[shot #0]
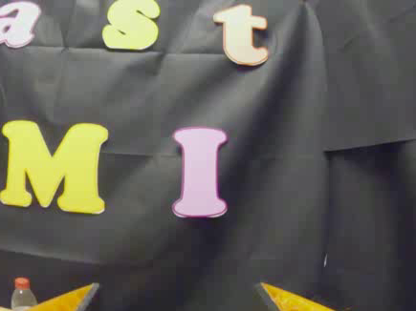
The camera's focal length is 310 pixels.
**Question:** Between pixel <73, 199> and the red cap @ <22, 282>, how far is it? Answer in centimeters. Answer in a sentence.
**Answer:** The distance of the red cap @ <22, 282> from pixel <73, 199> is about 38.8 cm.

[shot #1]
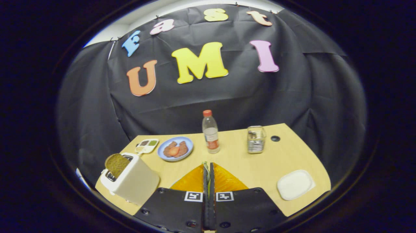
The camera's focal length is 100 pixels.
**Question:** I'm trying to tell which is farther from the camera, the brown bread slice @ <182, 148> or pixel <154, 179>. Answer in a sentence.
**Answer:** Given the brown bread slice @ <182, 148> and pixel <154, 179>, the farther one from the lens is the brown bread slice @ <182, 148>.

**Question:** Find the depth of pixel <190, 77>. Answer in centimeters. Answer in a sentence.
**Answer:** The camera is separated from pixel <190, 77> by 67.7 cm.

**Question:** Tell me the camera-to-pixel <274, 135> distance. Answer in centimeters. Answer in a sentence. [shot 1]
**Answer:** The distance from the camera to pixel <274, 135> is 50.8 cm.

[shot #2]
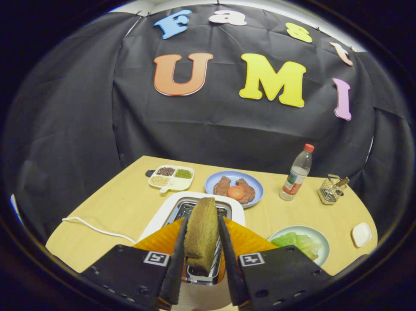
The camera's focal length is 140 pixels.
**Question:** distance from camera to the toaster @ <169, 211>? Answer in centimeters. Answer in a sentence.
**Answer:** From where the picture was taken, the toaster @ <169, 211> is about 17.1 cm away.

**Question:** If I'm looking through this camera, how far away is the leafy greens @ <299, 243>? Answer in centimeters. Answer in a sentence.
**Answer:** The camera sees the leafy greens @ <299, 243> at a depth of 21.2 cm.

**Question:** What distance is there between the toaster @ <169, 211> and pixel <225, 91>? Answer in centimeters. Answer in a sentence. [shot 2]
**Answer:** The real-world distance between the toaster @ <169, 211> and pixel <225, 91> is approximately 66.6 cm.

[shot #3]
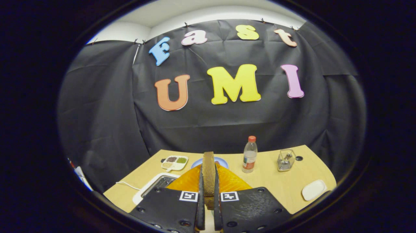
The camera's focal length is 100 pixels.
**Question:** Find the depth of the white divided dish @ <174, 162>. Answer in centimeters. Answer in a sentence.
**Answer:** Along the camera's viewing axis, the white divided dish @ <174, 162> is 58.2 cm out.

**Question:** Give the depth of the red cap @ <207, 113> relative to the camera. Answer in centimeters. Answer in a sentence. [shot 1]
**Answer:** The red cap @ <207, 113> sits 40.8 cm from the camera.

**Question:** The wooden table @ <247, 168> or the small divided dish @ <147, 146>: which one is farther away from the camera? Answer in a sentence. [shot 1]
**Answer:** Ranking the wooden table @ <247, 168> and the small divided dish @ <147, 146> by depth, the farther comes out as the small divided dish.

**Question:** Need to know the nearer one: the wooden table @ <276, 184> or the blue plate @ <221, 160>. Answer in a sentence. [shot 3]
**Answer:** For the wooden table @ <276, 184> versus the blue plate @ <221, 160>, closer to the camera is the wooden table.

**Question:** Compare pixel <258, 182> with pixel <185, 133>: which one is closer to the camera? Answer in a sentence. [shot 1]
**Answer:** Weighing pixel <258, 182> against pixel <185, 133> for camera distance, the nearer is pixel <258, 182>.

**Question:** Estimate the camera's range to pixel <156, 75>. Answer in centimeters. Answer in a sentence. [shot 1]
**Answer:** Looking through the camera, pixel <156, 75> is about 66.7 cm away.

